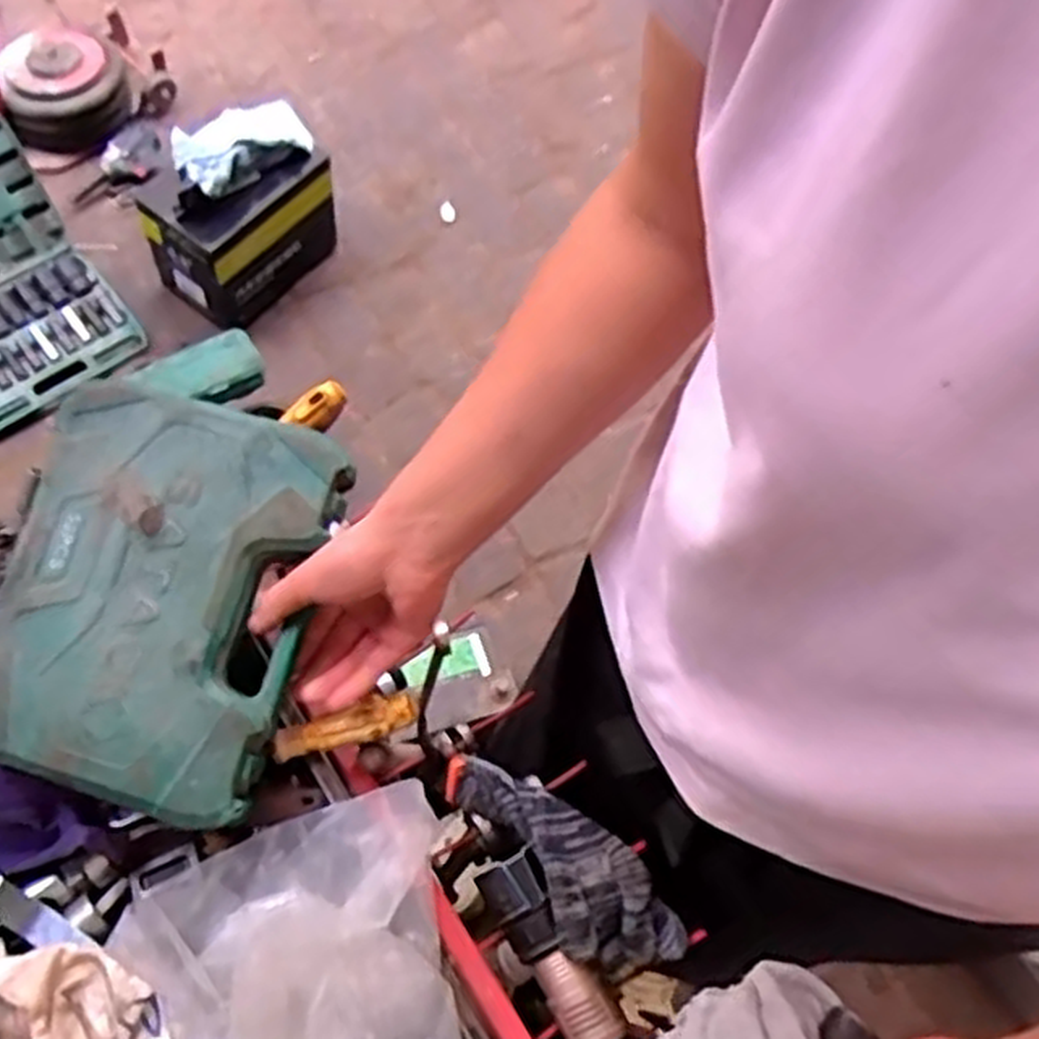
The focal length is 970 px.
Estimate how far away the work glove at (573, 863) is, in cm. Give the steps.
Edges: (468, 756), (627, 973)
True size ≈ 16.5 cm
Size in the image = √((627 − 468)² + (973 − 756)²) = 269 px
Distance = focal length × true size ÷ size in the image = 970 × 16.5 ÷ 269 = 59.5 cm
